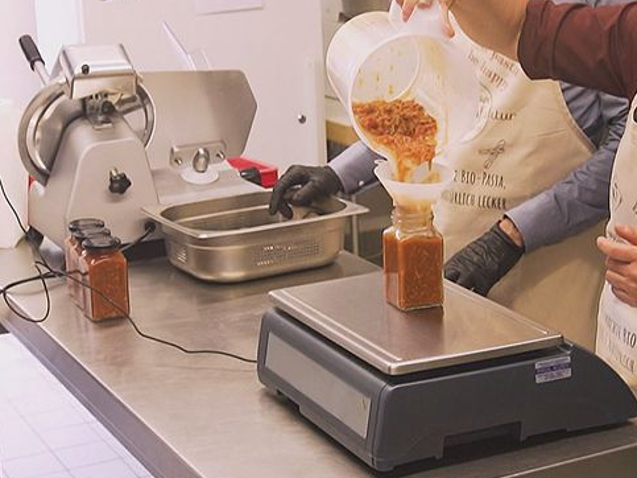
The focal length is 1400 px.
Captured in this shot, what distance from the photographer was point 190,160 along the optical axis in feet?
9.03

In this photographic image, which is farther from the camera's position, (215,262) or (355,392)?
(215,262)

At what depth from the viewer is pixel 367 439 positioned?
5.36 ft

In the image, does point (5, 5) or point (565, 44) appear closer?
point (565, 44)

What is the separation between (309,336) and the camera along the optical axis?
183cm

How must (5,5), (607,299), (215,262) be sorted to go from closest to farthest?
(607,299)
(215,262)
(5,5)

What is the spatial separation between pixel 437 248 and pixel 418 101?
0.93 feet

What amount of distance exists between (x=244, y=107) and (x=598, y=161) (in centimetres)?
72

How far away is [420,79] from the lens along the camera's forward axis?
2.14 m

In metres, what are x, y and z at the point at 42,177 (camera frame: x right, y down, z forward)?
(-0.51, -0.11, 2.59)

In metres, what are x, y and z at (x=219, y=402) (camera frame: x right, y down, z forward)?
(-0.14, 0.22, 1.94)

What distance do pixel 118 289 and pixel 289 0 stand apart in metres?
2.84

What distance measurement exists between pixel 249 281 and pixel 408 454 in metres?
0.91

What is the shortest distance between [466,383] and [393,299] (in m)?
0.29

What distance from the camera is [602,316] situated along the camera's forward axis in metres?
2.10

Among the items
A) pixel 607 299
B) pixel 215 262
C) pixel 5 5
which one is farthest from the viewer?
pixel 5 5

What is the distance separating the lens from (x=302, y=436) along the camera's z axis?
1.81 metres

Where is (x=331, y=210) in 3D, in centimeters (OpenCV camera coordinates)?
(2, -5, 260)

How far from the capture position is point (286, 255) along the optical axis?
2503mm

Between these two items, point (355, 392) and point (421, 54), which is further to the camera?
point (421, 54)

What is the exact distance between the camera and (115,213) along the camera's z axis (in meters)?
2.54

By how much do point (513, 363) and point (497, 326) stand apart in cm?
9

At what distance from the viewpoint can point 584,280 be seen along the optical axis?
2.67 m
